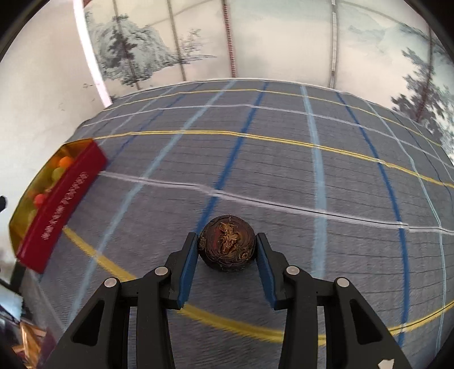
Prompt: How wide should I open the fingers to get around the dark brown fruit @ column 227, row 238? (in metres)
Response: 0.035 metres.

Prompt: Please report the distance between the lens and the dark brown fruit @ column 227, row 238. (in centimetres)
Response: 10.1 centimetres.

